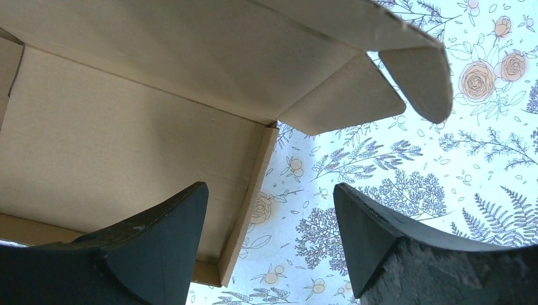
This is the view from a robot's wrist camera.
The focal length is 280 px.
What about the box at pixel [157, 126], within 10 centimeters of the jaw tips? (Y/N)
N.
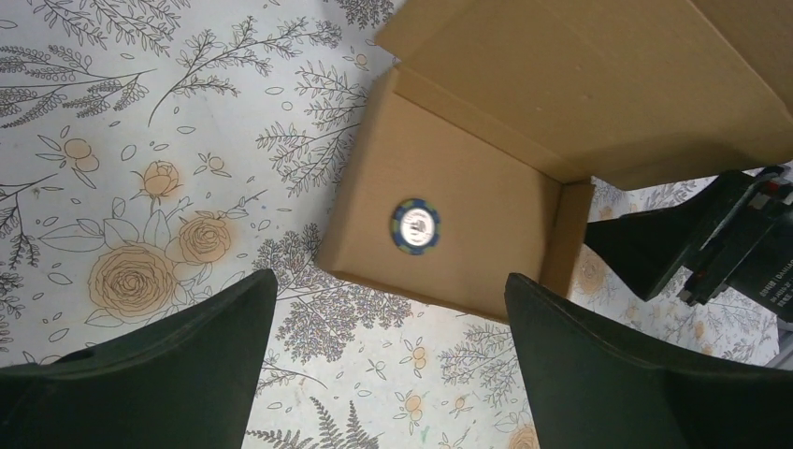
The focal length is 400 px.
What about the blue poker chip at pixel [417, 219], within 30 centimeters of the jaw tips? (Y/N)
Y.
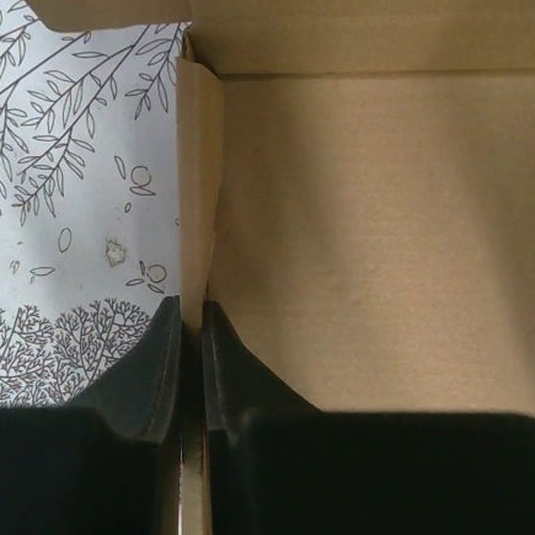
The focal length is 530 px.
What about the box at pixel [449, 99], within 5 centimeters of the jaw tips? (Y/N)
N.
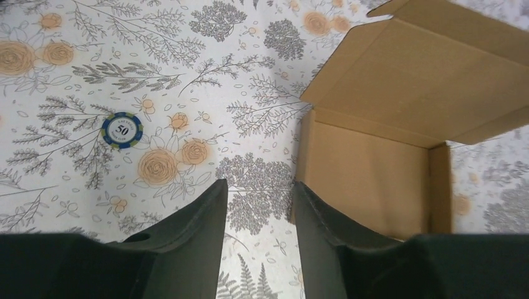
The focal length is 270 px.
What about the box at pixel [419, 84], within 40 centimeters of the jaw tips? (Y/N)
Y.
